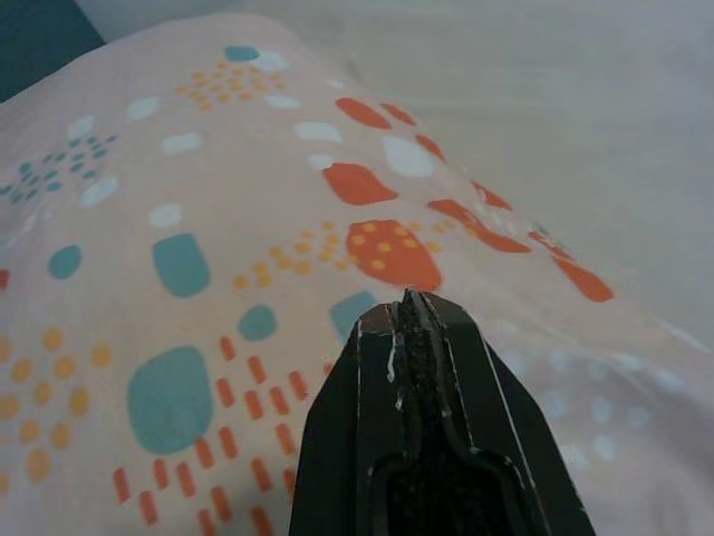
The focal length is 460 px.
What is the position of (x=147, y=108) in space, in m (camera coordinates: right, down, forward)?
(-0.110, -0.081, 0.230)

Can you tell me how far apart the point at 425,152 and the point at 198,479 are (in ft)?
0.528

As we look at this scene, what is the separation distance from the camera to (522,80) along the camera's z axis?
383 mm

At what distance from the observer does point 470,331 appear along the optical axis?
7.9cm

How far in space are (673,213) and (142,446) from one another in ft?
0.978

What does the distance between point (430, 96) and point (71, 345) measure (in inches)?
13.85

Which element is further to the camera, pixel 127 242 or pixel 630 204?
pixel 630 204

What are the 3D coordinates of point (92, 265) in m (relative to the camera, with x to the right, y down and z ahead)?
(-0.096, -0.002, 0.160)

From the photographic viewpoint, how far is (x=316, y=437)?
0.215ft

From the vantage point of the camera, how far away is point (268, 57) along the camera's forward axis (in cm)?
26.5

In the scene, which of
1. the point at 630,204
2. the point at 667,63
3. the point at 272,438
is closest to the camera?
the point at 272,438

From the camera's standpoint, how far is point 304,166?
0.186m

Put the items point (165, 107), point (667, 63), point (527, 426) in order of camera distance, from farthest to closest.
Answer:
point (667, 63) → point (165, 107) → point (527, 426)

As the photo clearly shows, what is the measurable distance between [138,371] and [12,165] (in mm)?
163

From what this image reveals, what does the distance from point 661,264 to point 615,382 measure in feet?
0.525

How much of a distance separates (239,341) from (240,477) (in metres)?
0.038

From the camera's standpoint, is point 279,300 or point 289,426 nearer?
point 289,426

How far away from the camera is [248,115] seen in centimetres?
21.4

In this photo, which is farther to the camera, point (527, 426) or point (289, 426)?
point (289, 426)

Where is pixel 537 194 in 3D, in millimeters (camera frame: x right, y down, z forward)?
(117, -51, 311)

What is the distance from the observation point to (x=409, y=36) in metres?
0.472

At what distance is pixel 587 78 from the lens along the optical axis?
0.361 m

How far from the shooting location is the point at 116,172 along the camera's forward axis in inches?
7.61
